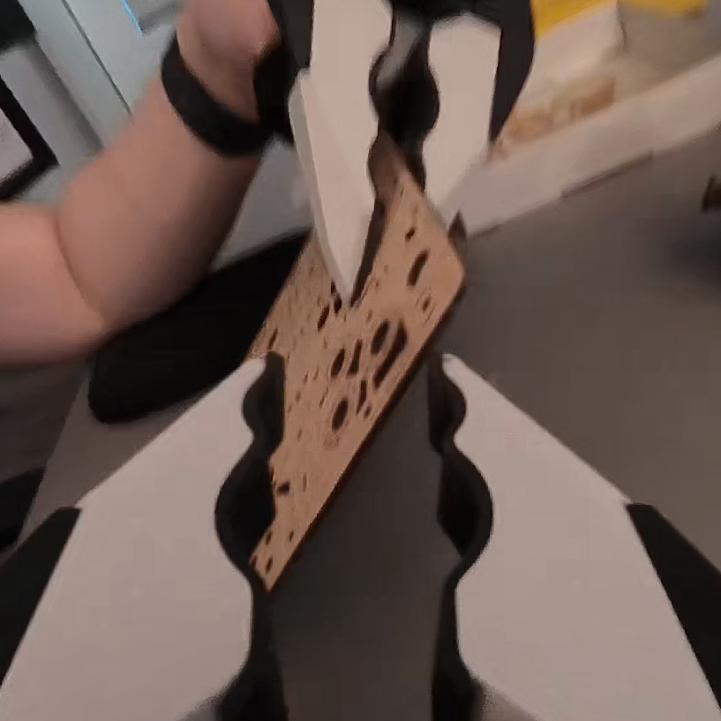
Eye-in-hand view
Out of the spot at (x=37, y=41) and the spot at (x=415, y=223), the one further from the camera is the spot at (x=37, y=41).
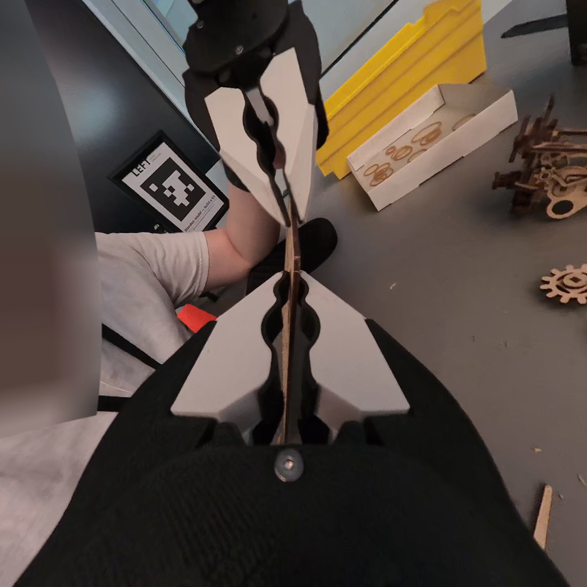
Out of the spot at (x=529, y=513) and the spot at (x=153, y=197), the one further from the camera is the spot at (x=153, y=197).
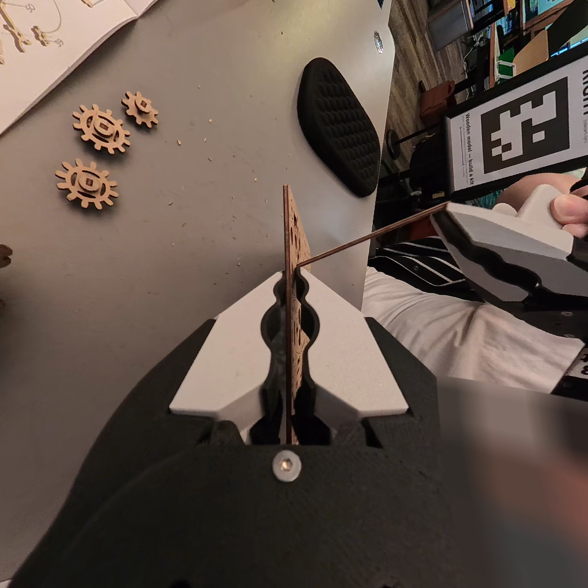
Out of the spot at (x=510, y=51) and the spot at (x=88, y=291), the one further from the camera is the spot at (x=510, y=51).
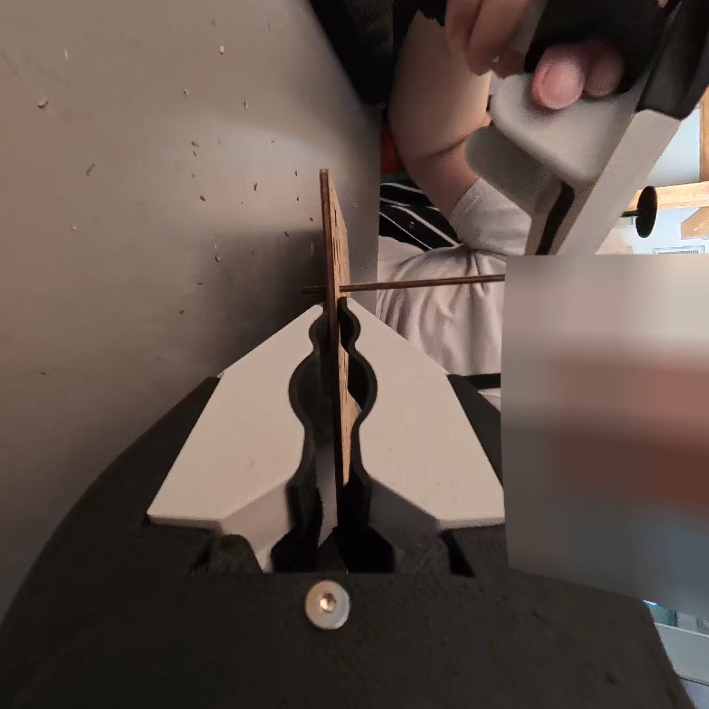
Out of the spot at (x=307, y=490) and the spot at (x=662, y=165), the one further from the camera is the spot at (x=662, y=165).
